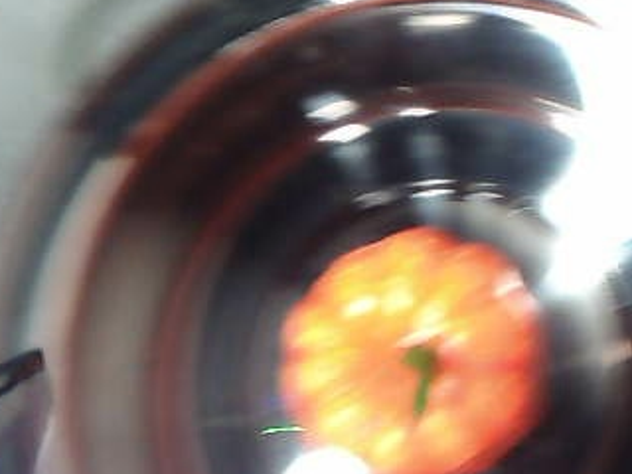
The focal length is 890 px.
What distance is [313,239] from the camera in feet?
1.057

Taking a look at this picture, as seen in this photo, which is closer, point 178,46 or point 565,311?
point 178,46

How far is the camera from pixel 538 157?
300 millimetres

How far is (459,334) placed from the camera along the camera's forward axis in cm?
24.8

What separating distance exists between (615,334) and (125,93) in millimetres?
178

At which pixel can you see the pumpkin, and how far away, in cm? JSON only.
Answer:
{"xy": [413, 360], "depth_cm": 24.7}

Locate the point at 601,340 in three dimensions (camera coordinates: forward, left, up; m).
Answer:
(0.296, -0.096, -0.035)

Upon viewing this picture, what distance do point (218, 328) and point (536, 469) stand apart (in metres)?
0.117

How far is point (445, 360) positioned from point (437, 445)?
0.076 feet

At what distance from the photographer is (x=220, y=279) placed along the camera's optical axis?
0.313m

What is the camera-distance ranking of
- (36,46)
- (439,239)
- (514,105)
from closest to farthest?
(439,239)
(514,105)
(36,46)

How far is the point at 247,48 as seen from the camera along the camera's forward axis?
0.913 ft

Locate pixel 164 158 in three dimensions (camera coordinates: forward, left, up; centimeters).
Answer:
(28.9, 4.8, 2.5)

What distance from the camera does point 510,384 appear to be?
0.246 m

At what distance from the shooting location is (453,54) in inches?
10.95

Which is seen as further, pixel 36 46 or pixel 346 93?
pixel 36 46

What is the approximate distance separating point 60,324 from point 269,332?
0.073 m

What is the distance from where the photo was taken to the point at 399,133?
30.8cm
